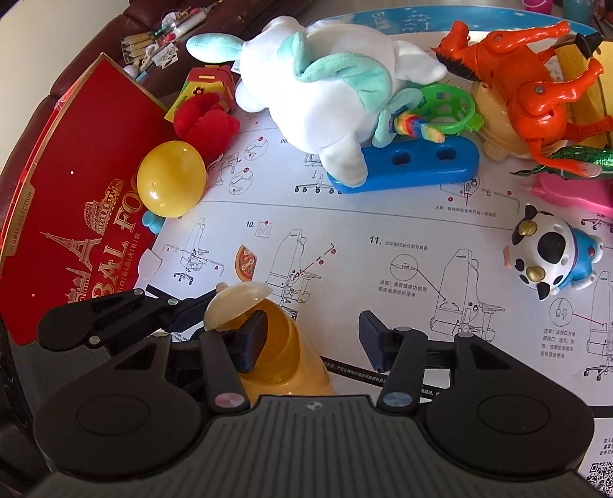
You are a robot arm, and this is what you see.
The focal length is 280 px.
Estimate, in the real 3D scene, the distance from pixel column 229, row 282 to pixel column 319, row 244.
Around 0.101 meters.
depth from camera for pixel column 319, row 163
Roughly 0.288 meters.
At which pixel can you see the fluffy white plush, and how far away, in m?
column 330, row 100, 0.195 meters
